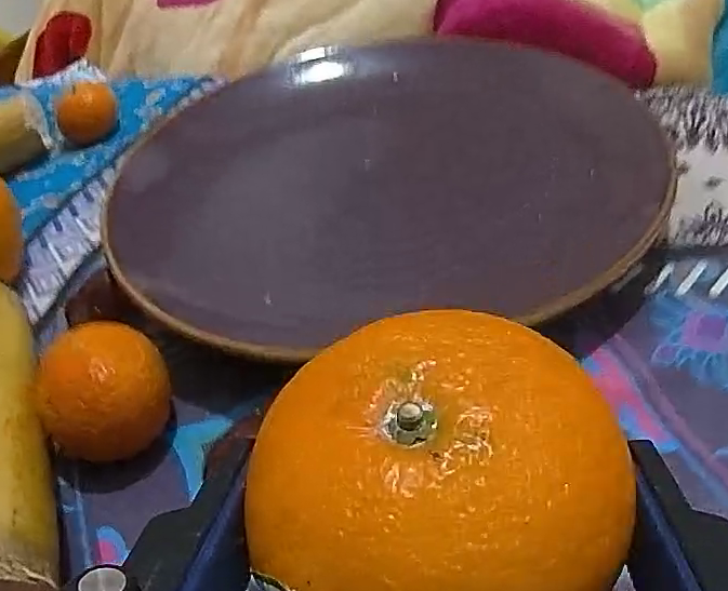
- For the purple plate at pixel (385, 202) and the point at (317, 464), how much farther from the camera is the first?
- 138 mm
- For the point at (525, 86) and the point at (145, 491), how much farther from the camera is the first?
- 99 mm
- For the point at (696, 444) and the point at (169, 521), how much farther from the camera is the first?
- 56 mm
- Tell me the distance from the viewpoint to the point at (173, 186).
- 240 mm
